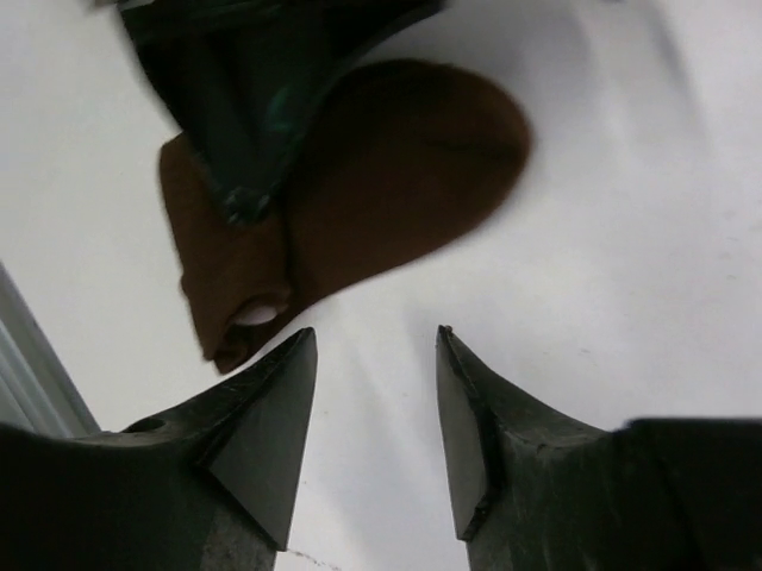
Distance from the fingertips to the dark brown fabric sock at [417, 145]: 3.7 inches.
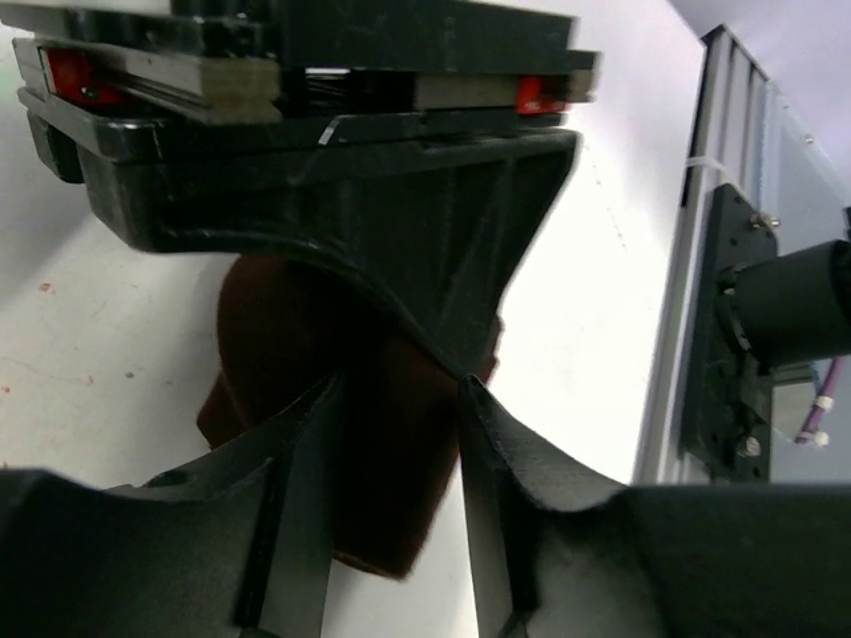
Distance from the fingertips to the dark brown fabric sock at [294, 326]: 1.4 inches.
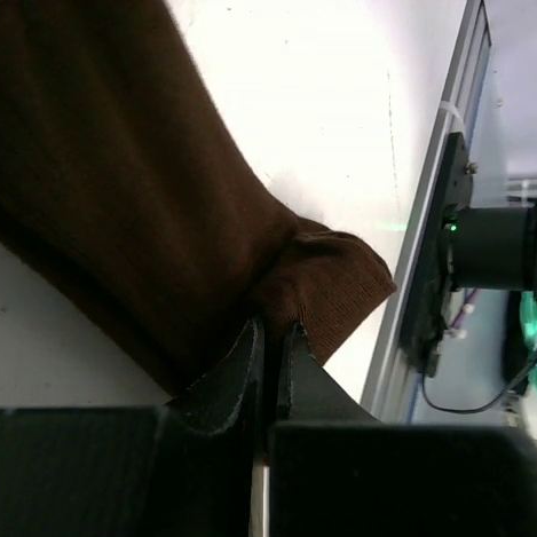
Distance from the fingertips to the dark brown fabric sock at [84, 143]: 3.1 inches.
